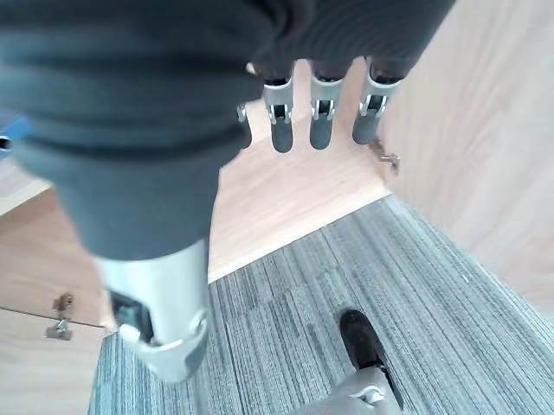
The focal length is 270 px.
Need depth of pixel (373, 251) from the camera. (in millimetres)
658
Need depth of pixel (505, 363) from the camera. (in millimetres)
503
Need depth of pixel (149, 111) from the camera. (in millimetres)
57
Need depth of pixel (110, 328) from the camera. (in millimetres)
889
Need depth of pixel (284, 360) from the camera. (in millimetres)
637
